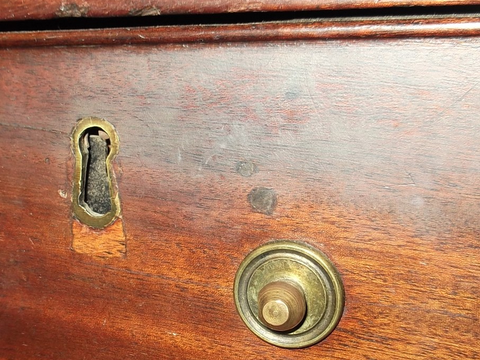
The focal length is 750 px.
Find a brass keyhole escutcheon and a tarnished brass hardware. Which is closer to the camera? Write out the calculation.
Brass keyhole escutcheon: at (95, 173), depth ≈ 19.3 cm
Tarnished brass hardware: at (289, 293), depth ≈ 17.2 cm
Depths: 17.2 < 19.3
Closer: tarnished brass hardware
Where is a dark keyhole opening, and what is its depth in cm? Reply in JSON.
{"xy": [95, 170], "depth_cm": 19.3}
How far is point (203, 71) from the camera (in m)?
0.177
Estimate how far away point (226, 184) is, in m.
0.181
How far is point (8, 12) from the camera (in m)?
0.184
